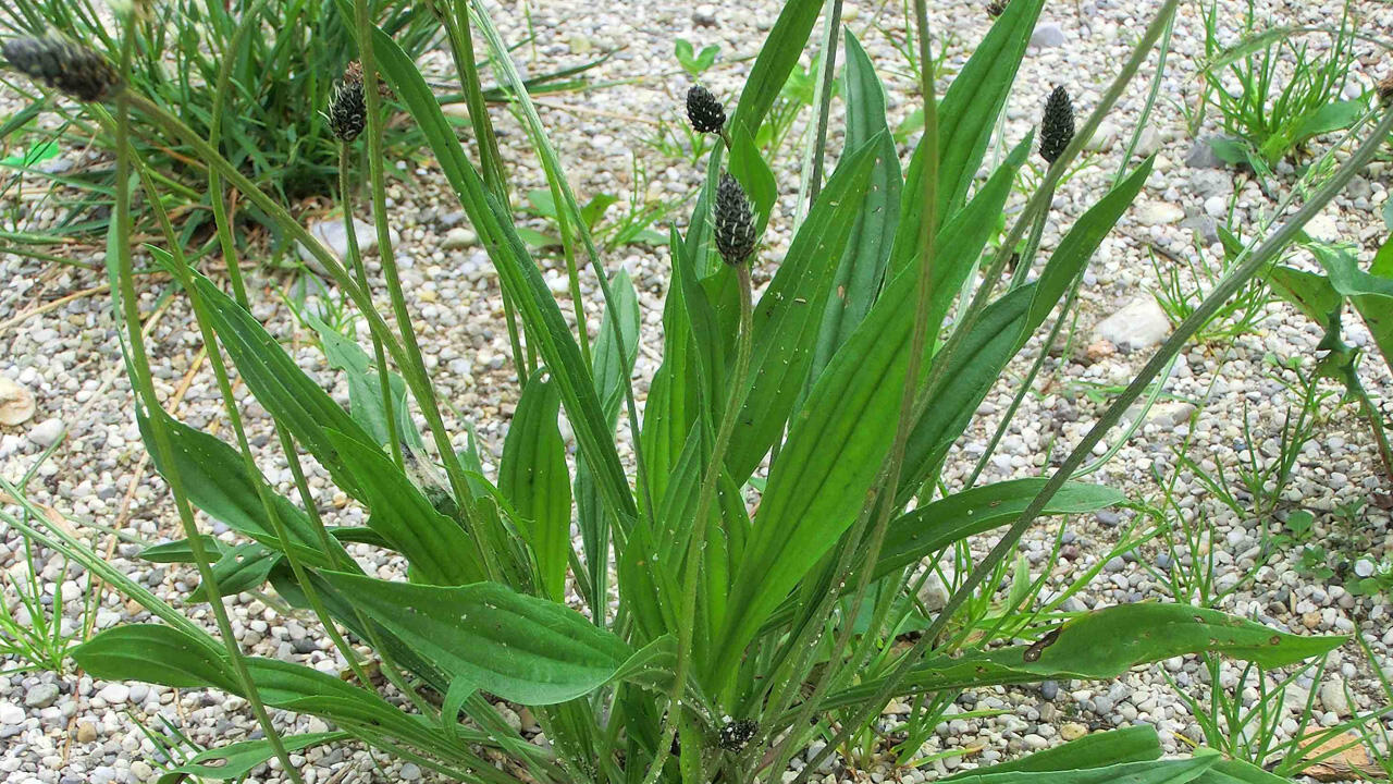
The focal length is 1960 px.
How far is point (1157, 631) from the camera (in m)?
0.473
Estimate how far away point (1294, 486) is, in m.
0.654
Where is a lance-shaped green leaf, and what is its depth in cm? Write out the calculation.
Pixel: (843, 430)
Edge pixels: (714, 669), (1019, 145)
Apparent span = √((1019 − 714)² + (669 − 145)²) = 606 px
Actual span ≈ 14.1 cm
Distance from the camera = focal length × actual span ÷ apparent span = 1960 × 14.1 ÷ 606 = 45.6 cm
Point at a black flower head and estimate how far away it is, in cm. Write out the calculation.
Pixel: (732, 221)
Edge pixels: (727, 172), (737, 262)
Apparent span = √((737 − 727)² + (262 − 172)²) = 91 px
Actual span ≈ 1.6 cm
Distance from the camera = focal length × actual span ÷ apparent span = 1960 × 1.6 ÷ 91 = 34.5 cm
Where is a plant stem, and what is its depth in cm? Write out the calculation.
Pixel: (239, 430)
Edge pixels: (144, 170), (366, 685)
Apparent span = √((366 − 144)² + (685 − 170)²) = 561 px
Actual span ≈ 12.0 cm
Distance from the camera = focal length × actual span ÷ apparent span = 1960 × 12.0 ÷ 561 = 41.9 cm
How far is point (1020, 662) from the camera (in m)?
0.495
